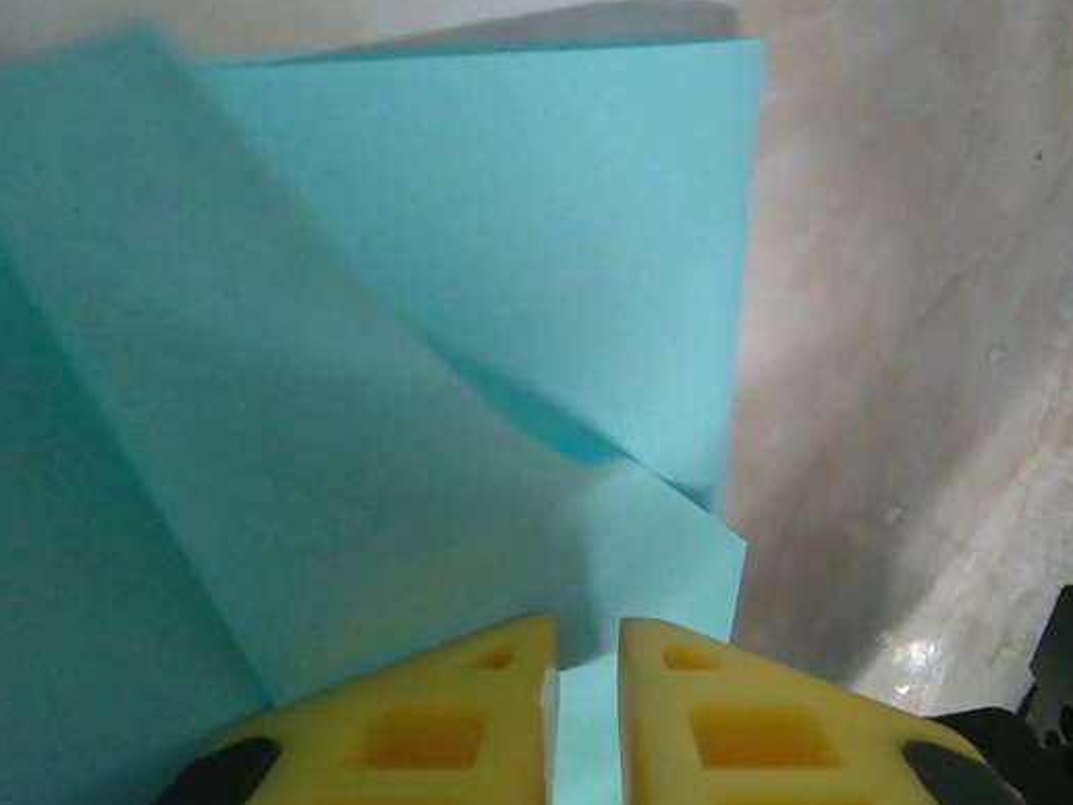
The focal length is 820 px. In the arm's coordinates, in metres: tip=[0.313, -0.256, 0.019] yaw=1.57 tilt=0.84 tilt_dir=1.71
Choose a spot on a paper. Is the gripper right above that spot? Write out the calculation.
Paper: at (355, 509)
Going straight down, the gripper lands at: (566, 645)
Error right in the picture: about -0.025 m
Error up in the picture: about 0.028 m
Picture right, in the arm's axes = (cos(yaw), sin(yaw)) = (cos(1.57), sin(1.57)) = (0.001, 1.000)
Picture up, in the arm's axes = (-sin(yaw), cos(yaw)) = (-1.000, 0.001)
Move = error right * picture right + error up * picture up = -0.025 * (0.001, 1.000) + 0.028 * (-1.000, 0.001) = (-0.028, -0.025) m
New position = tip + move = (0.313, -0.256) + (-0.028, -0.025) = (0.285, -0.281) m
Distance to move = sqrt((-0.028)^2 + (-0.025)^2) = 0.038 m
Lined up (within 0.02 m)? 0.038 >= 0.02, so no
